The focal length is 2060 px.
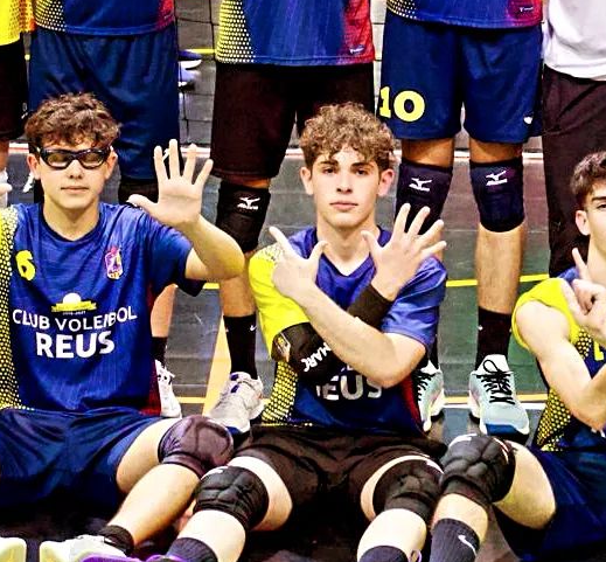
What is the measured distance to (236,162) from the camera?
691 centimetres

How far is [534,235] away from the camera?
346 inches

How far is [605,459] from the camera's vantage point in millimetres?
5845

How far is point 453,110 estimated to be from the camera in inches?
273

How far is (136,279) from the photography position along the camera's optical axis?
6.12 meters

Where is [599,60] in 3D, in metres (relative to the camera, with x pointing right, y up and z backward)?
(0.98, 0.72, -6.71)

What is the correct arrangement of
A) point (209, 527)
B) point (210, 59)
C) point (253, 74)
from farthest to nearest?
1. point (210, 59)
2. point (253, 74)
3. point (209, 527)

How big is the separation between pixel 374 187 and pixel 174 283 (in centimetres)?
69

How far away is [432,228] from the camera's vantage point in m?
5.64

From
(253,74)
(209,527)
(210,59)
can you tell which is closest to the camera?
(209,527)

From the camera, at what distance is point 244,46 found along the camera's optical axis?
6.82m

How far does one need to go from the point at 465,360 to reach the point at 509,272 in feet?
1.84

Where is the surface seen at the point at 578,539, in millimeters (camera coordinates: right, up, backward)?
(780, -729, -5843)

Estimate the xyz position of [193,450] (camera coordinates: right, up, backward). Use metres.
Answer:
(-0.31, -0.48, -5.88)

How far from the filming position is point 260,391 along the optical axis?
271 inches

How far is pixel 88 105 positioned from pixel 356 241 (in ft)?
2.98

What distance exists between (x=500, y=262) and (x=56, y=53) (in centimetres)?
167

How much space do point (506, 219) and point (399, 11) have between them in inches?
31.3

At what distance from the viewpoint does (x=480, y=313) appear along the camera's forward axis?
23.3 ft

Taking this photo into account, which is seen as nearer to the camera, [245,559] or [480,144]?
[245,559]

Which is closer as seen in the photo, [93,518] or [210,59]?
[93,518]

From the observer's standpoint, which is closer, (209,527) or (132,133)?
(209,527)

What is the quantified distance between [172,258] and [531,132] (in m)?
1.63
